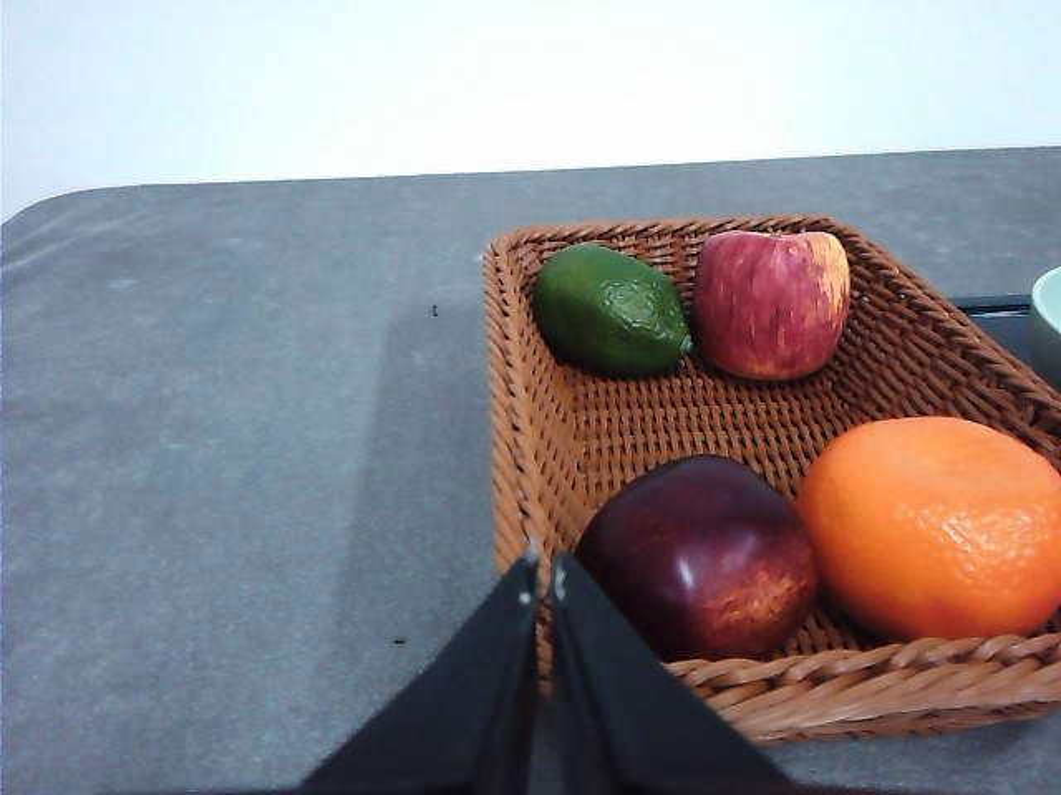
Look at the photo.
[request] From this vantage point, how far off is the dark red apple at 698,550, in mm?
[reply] Approx. 197 millimeters.
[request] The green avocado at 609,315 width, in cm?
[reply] Approx. 5.8 centimeters.
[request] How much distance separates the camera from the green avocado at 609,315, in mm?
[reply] Approx. 346 millimeters.
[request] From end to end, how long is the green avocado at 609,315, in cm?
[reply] Approx. 8.2 centimeters.
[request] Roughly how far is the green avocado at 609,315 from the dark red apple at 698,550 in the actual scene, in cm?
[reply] Approx. 16.9 centimeters.
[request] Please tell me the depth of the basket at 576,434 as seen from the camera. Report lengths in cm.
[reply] Approx. 33.5 centimeters.
